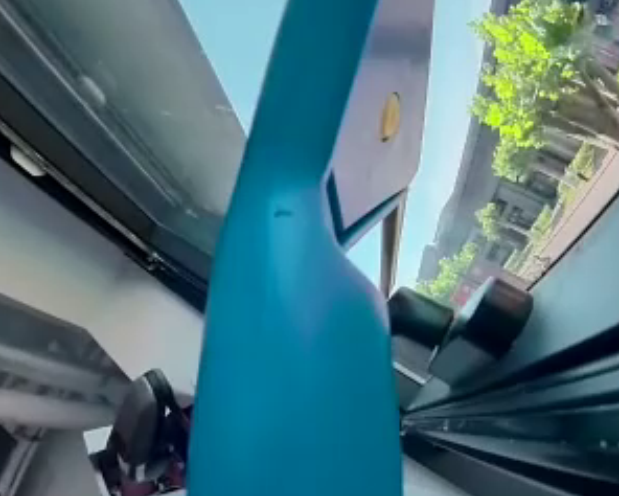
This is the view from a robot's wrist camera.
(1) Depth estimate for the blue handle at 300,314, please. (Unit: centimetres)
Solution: The camera is separated from the blue handle at 300,314 by 5.7 centimetres.
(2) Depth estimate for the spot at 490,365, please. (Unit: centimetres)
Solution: The camera is separated from the spot at 490,365 by 11.9 centimetres.
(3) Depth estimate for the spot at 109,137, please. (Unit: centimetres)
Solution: The camera is separated from the spot at 109,137 by 61.1 centimetres.
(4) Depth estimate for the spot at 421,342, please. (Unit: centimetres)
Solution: The camera is separated from the spot at 421,342 by 16.3 centimetres.
